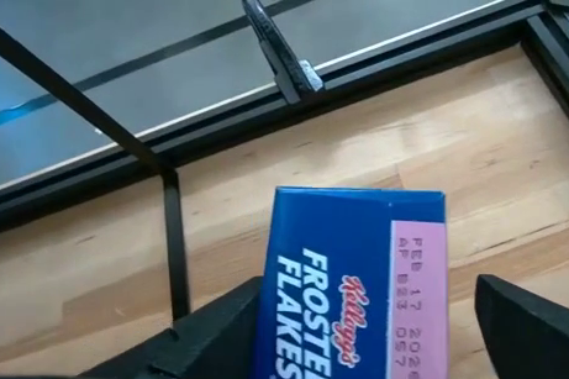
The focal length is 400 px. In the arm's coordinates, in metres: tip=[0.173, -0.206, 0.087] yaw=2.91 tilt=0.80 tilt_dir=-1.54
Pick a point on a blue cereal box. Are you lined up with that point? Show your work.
Blue cereal box: pixel (349, 372)
Where the gripper would land, going straight down: (378, 290)
Gap right in the image ≈ -0.003 m
Gap up in the image ≈ -0.021 m
Image right, in the arm's axes = (cos(yaw), sin(yaw)) = (cos(2.91), sin(2.91)) = (-0.973, 0.230)
Image up, in the arm's axes = (-sin(yaw), cos(yaw)) = (-0.230, -0.973)
Move = gap right * image right + gap up * image up = -0.003 * (-0.973, 0.230) + (-0.021) * (-0.230, -0.973) = (0.008, 0.020) m
Target = tip + move = (0.173, -0.206) + (0.008, 0.020) = (0.181, -0.186) m
Length of the move = sqrt(0.008^2 + 0.020^2) = 0.022 m
Lined up (within 0.02 m)? 0.022 >= 0.02, so no
